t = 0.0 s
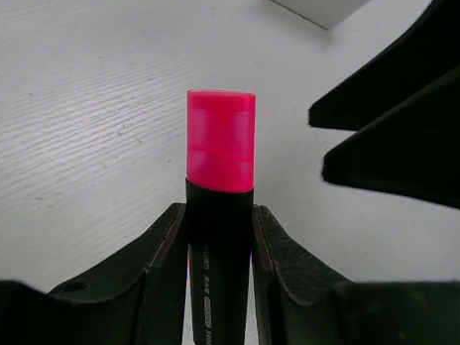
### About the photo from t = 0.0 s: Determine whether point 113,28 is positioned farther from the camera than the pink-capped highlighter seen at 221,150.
yes

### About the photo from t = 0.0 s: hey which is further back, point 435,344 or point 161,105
point 161,105

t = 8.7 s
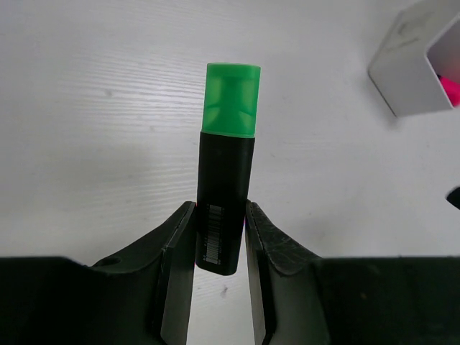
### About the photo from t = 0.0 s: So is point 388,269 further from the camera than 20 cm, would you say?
yes

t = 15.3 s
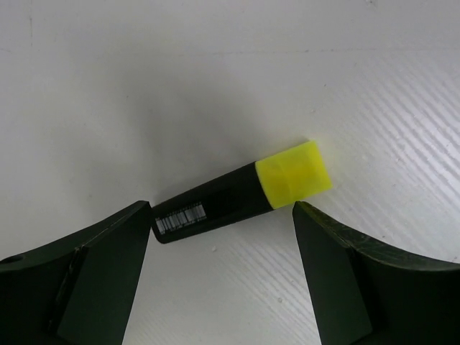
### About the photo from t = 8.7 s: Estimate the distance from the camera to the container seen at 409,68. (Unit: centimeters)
about 32.8 cm

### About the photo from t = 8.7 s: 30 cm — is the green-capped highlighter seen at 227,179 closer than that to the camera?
yes

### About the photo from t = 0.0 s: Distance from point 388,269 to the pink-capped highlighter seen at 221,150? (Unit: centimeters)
about 28.4 cm

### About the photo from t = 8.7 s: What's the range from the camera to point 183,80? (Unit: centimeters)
about 24.5 cm

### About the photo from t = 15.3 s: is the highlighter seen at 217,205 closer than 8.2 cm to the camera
no

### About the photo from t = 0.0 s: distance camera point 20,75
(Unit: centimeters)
about 24.6 cm

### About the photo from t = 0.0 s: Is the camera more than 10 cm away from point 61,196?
yes

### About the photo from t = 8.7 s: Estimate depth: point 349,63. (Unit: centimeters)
about 35.0 cm

